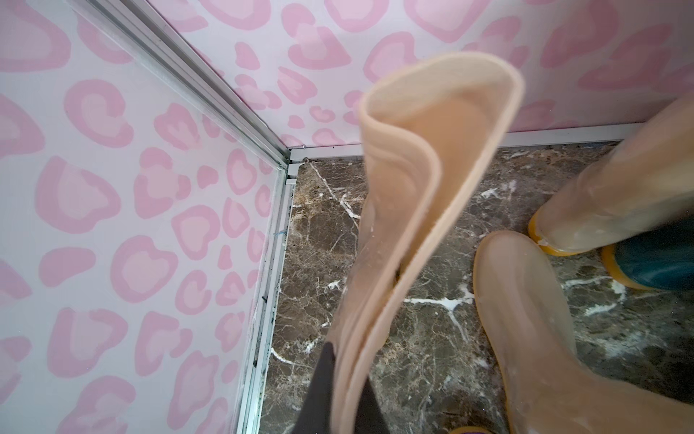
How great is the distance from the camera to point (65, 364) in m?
0.225

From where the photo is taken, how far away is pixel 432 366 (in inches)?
12.06

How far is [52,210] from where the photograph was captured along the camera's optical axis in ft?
0.697

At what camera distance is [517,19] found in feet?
0.718

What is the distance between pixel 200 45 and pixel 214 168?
0.483 feet

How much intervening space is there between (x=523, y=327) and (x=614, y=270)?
5.01 inches

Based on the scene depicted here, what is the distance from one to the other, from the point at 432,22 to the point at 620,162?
18.4cm

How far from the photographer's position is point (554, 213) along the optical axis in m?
0.241

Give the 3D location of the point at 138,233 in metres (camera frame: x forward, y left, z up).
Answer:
(0.276, 0.228, -0.018)

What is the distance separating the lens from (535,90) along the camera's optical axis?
0.935ft

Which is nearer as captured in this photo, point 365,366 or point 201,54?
point 365,366

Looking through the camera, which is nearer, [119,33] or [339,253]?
[119,33]

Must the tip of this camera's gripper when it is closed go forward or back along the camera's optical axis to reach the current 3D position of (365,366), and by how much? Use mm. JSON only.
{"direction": "back", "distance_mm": 25}

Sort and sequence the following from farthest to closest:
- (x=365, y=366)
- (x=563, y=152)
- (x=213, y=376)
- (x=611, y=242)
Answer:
(x=213, y=376)
(x=563, y=152)
(x=611, y=242)
(x=365, y=366)

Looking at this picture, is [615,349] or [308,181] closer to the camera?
[615,349]

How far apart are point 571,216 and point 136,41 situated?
454mm

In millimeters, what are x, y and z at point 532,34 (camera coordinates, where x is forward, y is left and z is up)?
(228, -183, 161)

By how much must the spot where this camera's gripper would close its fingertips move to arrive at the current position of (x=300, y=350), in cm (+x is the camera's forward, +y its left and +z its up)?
(27.2, 5.8, -14.0)

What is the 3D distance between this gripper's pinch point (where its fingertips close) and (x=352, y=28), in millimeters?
273

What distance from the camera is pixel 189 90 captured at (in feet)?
1.007

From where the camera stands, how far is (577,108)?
0.302m

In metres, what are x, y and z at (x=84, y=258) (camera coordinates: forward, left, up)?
(0.234, 0.246, -0.038)

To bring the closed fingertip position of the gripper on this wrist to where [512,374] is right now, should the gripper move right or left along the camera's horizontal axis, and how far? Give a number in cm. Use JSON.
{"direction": "right", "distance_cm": 16.4}

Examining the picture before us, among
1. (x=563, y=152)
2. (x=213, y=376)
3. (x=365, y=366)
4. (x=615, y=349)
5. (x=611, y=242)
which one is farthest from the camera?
(x=213, y=376)

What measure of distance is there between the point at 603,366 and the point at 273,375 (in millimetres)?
405

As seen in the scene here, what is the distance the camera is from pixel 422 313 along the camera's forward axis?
32.5 centimetres

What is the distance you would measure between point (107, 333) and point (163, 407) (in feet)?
0.427
